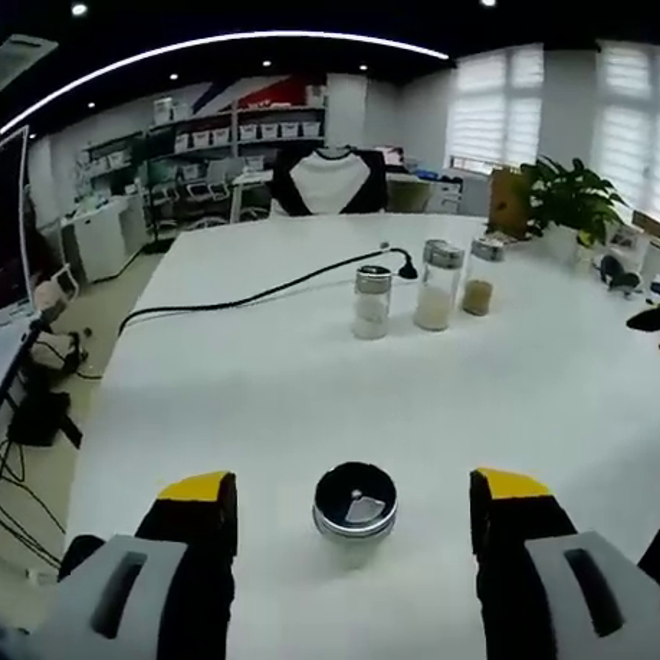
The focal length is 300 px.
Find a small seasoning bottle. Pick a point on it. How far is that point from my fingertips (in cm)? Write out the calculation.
Where the fingertips would meet: pixel (350, 459), depth ~ 12.4 cm
Small seasoning bottle: pixel (373, 279), depth ~ 35.7 cm
Ahead = object depth - fingertip depth = 35.7 - 12.4 = 23.3 cm
Right of the fingertips ~ 2.3 cm
Down from the fingertips ~ -12.6 cm
Total distance = sqrt(ahead**2 + right**2 + down**2) = sqrt(23.3**2 + 2.3**2 + (-12.6)**2) = 26.6 cm
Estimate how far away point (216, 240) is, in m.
0.767
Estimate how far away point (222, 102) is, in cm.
324.5
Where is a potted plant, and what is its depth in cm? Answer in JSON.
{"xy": [574, 200], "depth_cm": 68.5}
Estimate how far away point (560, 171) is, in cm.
69.2
